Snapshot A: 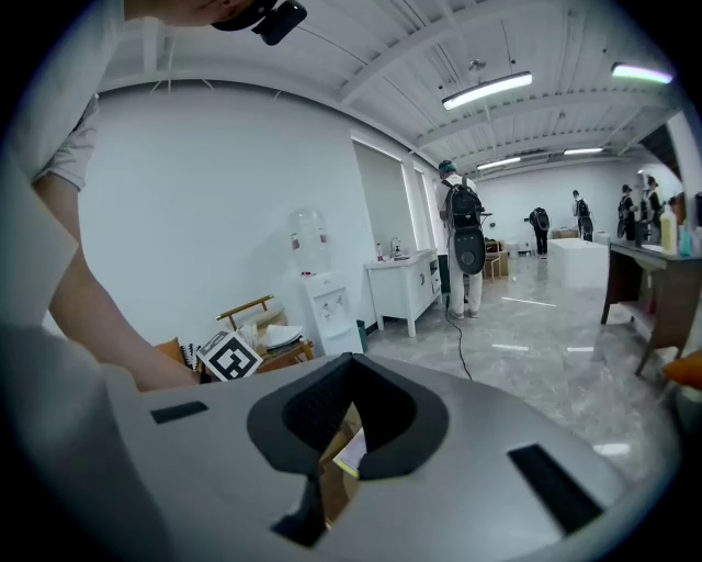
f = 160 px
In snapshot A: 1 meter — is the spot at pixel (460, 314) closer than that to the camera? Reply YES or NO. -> NO
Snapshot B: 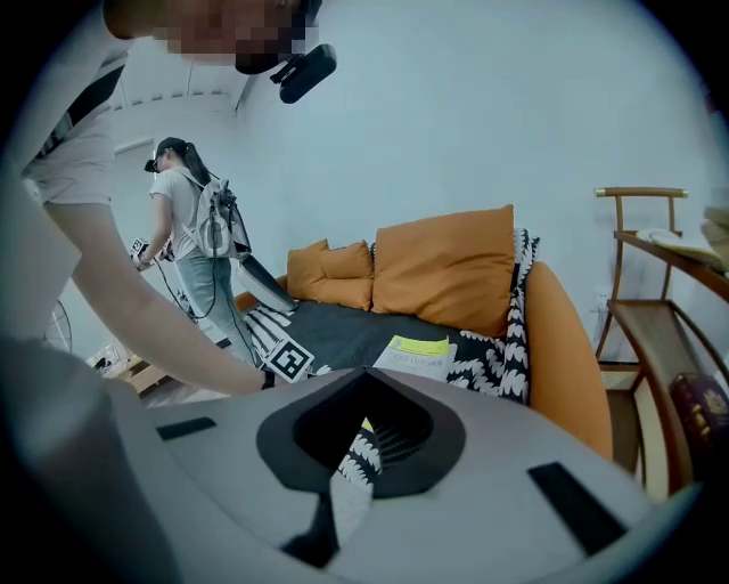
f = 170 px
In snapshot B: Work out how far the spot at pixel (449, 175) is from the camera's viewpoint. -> 0.57 meters
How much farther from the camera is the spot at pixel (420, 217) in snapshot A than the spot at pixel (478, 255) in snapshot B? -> 2.88 meters
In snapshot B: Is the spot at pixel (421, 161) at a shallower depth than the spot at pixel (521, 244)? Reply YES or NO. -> NO
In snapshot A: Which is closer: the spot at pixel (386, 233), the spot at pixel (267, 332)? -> The spot at pixel (267, 332)
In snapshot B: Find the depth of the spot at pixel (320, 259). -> 1.02 meters
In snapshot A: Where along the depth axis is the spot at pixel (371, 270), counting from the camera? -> 1.84 meters
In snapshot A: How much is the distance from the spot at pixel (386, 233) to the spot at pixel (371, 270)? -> 0.92 meters
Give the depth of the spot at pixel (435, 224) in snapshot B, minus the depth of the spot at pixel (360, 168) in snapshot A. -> -1.63 meters
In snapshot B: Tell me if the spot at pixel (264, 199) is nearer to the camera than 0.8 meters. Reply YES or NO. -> NO
